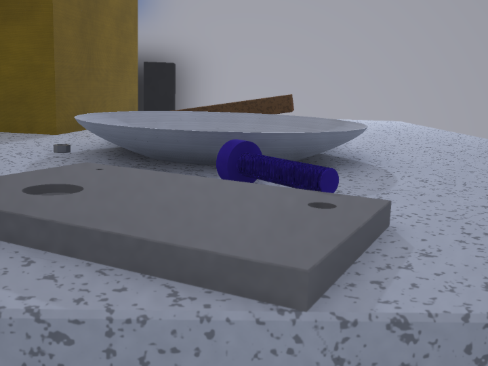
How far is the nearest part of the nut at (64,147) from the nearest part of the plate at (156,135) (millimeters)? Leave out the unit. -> 22
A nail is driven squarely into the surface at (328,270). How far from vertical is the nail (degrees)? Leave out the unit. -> 90
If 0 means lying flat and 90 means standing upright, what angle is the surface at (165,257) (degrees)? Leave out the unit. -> 90
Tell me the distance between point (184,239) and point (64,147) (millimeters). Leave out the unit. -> 333
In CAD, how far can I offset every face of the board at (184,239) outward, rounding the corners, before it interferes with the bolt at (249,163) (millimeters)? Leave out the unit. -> 11
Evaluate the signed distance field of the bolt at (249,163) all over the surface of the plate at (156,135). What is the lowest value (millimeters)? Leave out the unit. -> 17
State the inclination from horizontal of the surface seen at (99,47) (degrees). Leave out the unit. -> 90
